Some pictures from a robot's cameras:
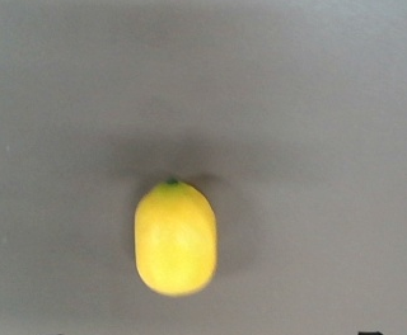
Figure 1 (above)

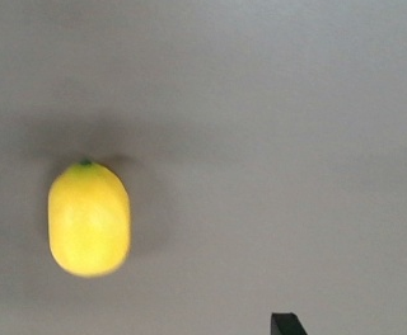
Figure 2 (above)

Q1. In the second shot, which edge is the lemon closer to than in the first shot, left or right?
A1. left

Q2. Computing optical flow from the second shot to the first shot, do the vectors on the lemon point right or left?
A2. right

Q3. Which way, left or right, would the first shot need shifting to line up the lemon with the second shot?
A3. left

